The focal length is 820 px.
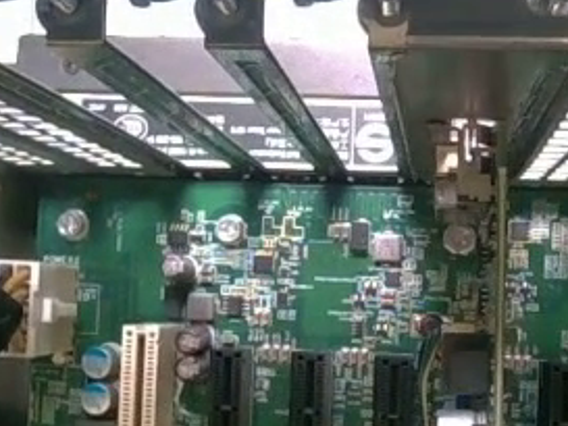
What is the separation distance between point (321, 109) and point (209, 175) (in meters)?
0.081

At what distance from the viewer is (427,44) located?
101mm

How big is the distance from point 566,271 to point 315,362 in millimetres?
67

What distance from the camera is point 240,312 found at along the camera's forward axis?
212 millimetres

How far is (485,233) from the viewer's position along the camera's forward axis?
0.203 metres

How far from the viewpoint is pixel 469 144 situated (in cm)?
15.2

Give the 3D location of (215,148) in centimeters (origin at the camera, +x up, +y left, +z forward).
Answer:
(1.4, 1.5, 18.5)

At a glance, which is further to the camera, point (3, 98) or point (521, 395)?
point (521, 395)

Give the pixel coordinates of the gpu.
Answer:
[496,395]

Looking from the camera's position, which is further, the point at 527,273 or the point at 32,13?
the point at 527,273

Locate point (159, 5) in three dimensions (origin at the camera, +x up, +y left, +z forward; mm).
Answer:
(26, 15, 107)

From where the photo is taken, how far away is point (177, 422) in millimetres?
211

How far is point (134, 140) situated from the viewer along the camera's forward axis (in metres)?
0.177

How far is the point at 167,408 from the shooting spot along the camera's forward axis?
0.207m

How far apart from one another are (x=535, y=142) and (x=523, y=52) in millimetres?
48

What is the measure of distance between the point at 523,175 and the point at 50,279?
115 mm

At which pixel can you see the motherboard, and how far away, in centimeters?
(338, 289), 20.9 centimeters

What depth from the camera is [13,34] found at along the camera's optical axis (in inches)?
4.62

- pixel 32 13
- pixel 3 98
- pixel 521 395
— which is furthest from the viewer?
pixel 521 395
